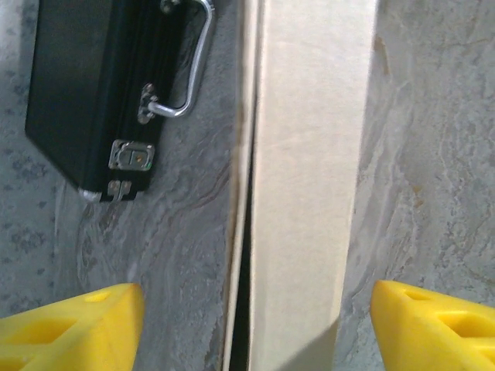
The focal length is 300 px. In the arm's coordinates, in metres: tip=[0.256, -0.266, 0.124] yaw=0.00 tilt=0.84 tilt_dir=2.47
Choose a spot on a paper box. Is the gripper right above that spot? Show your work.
Paper box: at (305, 154)
Going straight down, the gripper lands at: (378, 252)
Gap right in the picture ~ 0.025 m (measured in the arm's xy plane; from this camera angle, the point appears left of the landing spot)
Gap up in the picture ~ 0.041 m
Picture right, in the arm's axes = (cos(yaw), sin(yaw)) = (cos(0.00), sin(0.00)) = (1.000, 0.000)
Picture up, in the arm's axes = (-sin(yaw), cos(yaw)) = (0.000, 1.000)
Move = gap right * picture right + gap up * picture up = 0.025 * (1.000, 0.000) + 0.041 * (0.000, 1.000) = (0.025, 0.041) m
Goal = tip + move = (0.256, -0.266) + (0.025, 0.041) = (0.281, -0.225) m
Distance to move = sqrt(0.025**2 + 0.041**2) = 0.048 m
Lined up (within 0.02 m)? 0.048 >= 0.02, so no
